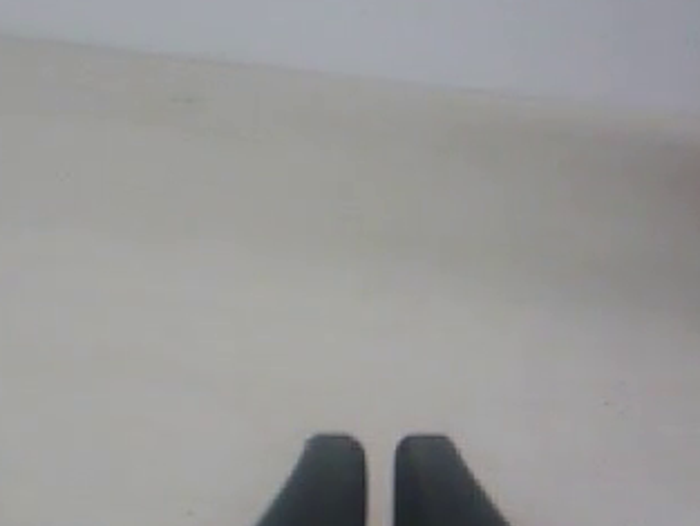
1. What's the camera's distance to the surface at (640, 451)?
about 38.5 cm
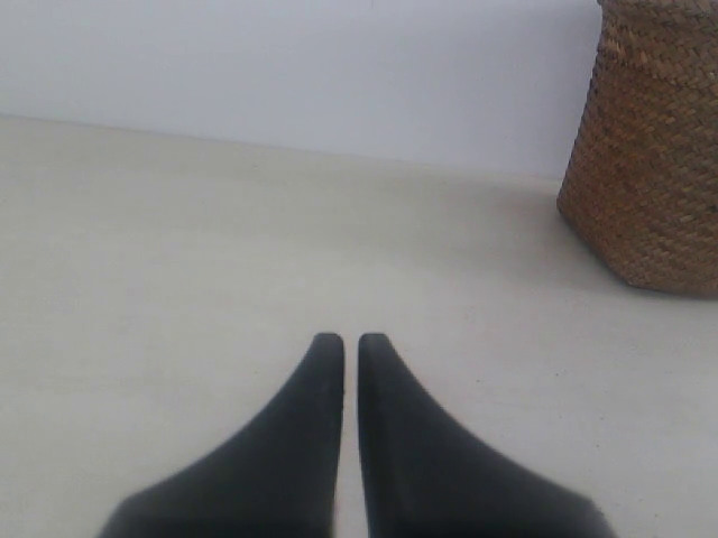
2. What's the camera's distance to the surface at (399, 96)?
about 57.6 cm
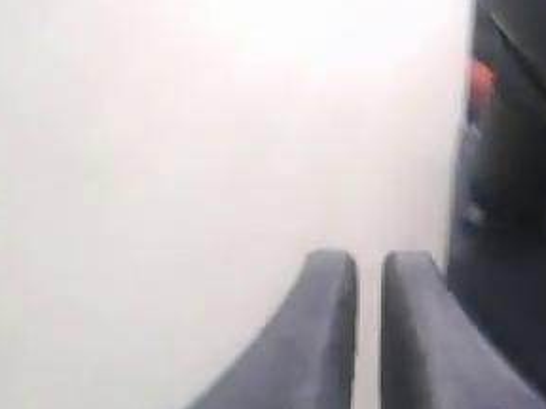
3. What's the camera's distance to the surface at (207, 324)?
about 50.2 cm
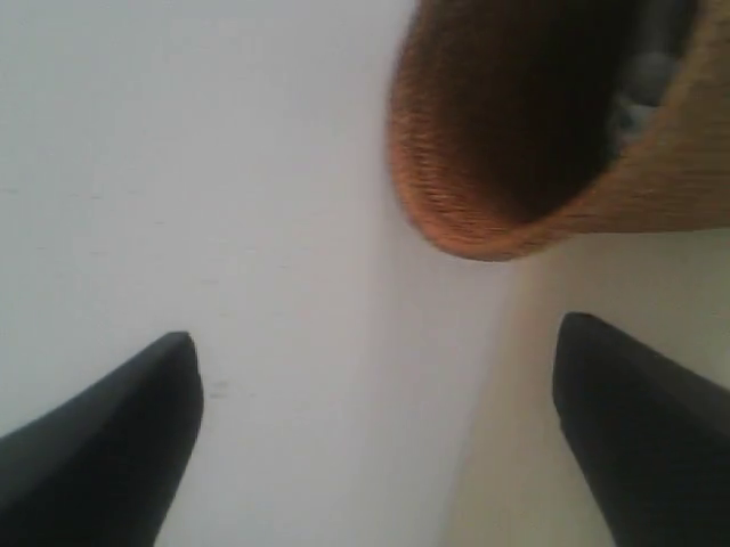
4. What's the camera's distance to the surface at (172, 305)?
about 43.4 cm
